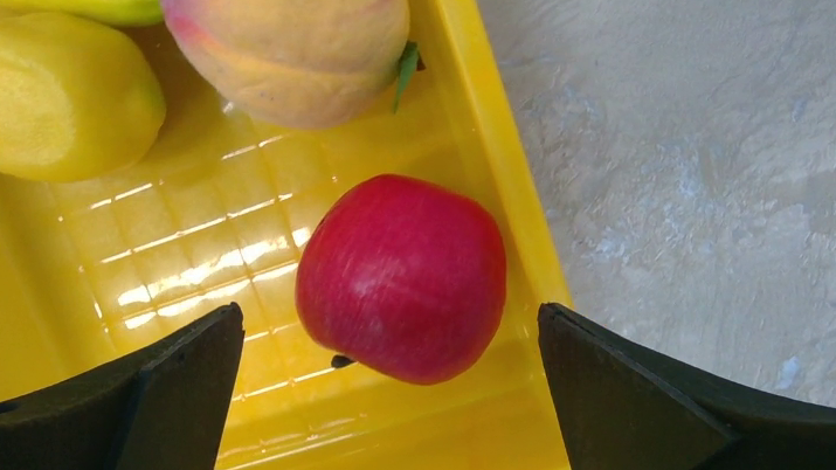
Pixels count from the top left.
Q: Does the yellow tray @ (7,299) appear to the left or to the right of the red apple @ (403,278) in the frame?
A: left
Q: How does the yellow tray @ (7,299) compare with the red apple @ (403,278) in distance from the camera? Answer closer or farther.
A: farther
